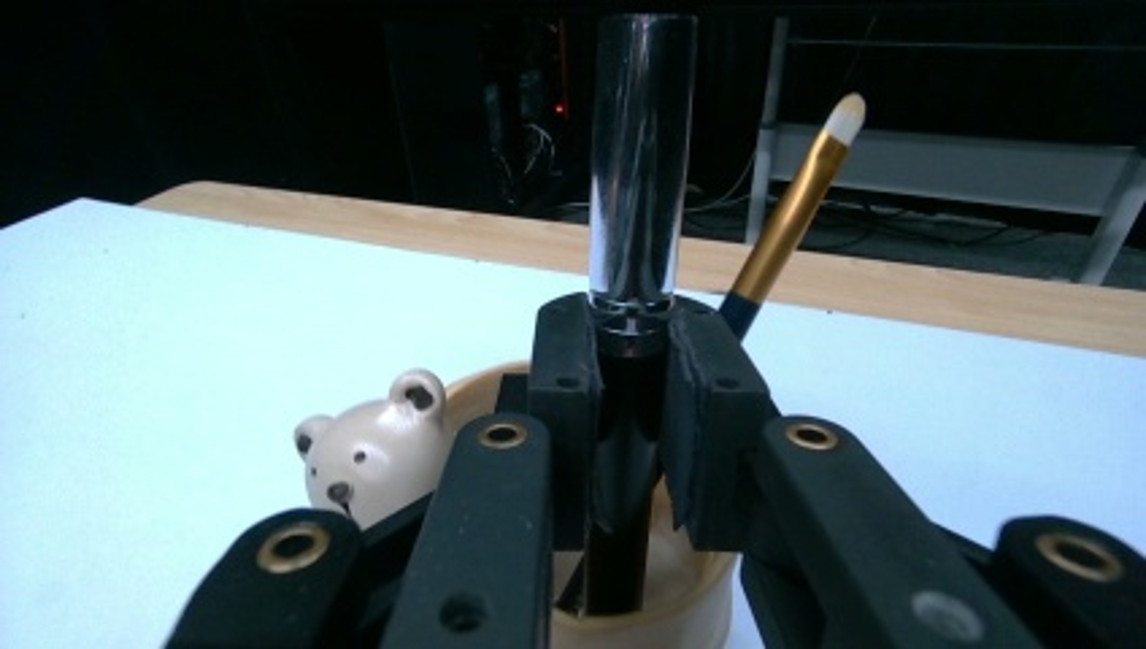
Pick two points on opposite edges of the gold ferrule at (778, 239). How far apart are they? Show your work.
Real size ~ 3.6 cm
Edge pixels: (747, 299), (832, 139)
Size in pixels = sqrt((832 - 747)**2 + (299 - 139)**2) = 181 px
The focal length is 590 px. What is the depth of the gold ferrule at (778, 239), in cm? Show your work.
Depth = focal length * real size / size in pixels = 590 * 3.6 / 181 = 11.7 cm
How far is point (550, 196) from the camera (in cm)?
194.3
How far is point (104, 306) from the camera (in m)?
0.352
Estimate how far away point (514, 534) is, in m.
0.054
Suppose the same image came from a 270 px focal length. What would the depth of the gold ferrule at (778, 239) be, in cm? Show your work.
Depth = focal length * real size / size in pixels = 270 * 3.6 / 181 = 5.4 cm
